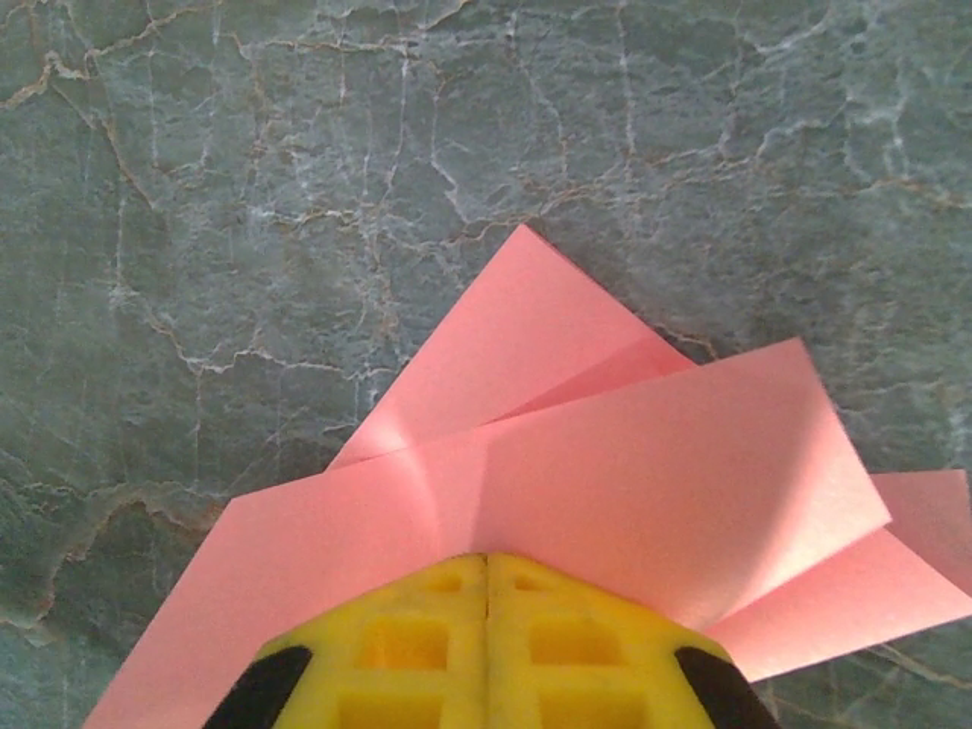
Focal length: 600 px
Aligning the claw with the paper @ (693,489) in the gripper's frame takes 0.9 inches right and 1.1 inches up.
